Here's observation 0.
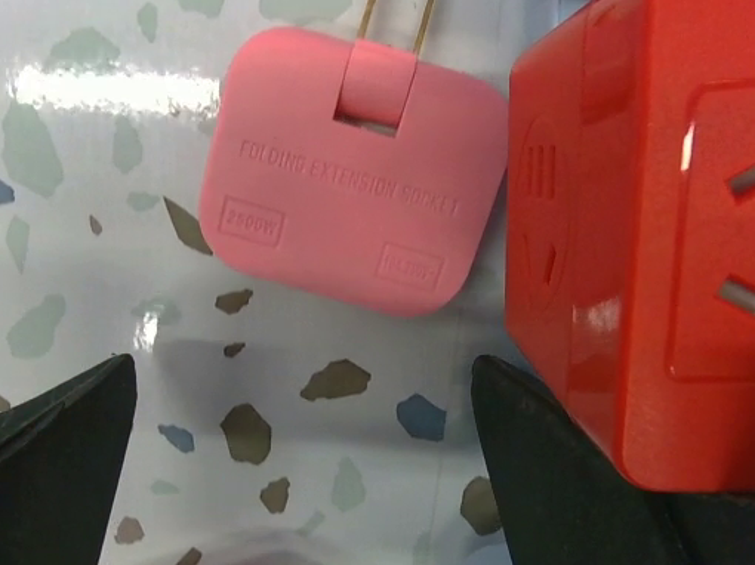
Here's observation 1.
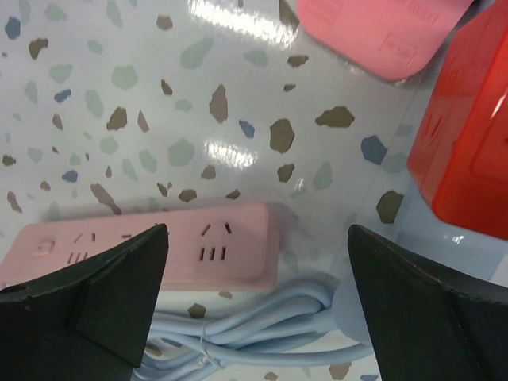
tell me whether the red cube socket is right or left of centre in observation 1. Right.
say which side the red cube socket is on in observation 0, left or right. Right.
